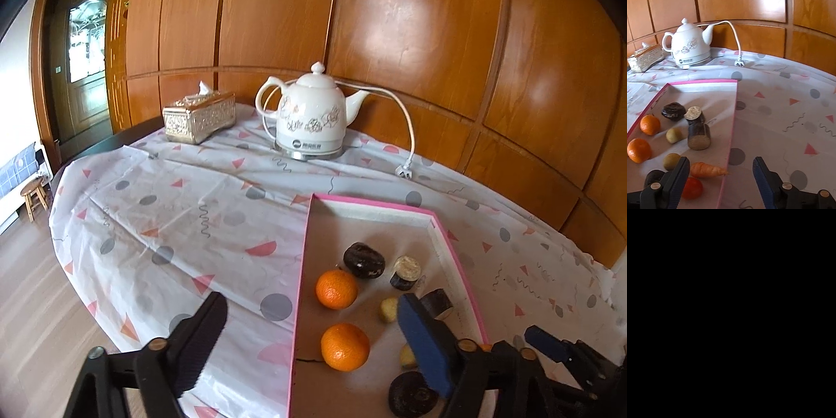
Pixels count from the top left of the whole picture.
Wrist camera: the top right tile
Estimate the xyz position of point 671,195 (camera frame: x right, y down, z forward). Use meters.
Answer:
(-0.035, 0.053, 0.061)

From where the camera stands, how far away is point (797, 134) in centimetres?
22.6

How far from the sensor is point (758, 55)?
0.481 metres

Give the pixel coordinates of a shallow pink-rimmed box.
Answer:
[733,123]

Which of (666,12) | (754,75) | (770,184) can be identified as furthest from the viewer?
(666,12)

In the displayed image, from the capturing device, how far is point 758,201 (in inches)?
5.35

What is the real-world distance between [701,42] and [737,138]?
38.9 centimetres

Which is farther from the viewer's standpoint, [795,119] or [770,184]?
[795,119]

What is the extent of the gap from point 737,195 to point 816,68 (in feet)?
1.523

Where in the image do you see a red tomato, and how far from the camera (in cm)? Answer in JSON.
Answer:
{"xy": [693, 187], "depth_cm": 13.2}

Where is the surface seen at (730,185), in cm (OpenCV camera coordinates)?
(0.0, 10.5, 15.4)

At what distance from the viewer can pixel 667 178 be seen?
0.246 ft

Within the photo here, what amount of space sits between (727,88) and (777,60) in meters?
0.253

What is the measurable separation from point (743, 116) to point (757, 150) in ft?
0.260

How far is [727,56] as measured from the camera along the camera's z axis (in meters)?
0.535

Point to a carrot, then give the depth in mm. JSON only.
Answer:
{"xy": [707, 170], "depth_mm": 144}

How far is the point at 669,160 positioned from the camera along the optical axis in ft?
0.523

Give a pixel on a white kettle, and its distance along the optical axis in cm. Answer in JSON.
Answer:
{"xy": [691, 46], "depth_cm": 44.1}

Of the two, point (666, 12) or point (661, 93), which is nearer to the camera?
point (661, 93)

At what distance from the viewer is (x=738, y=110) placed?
275 millimetres

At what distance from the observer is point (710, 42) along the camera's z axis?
484 mm
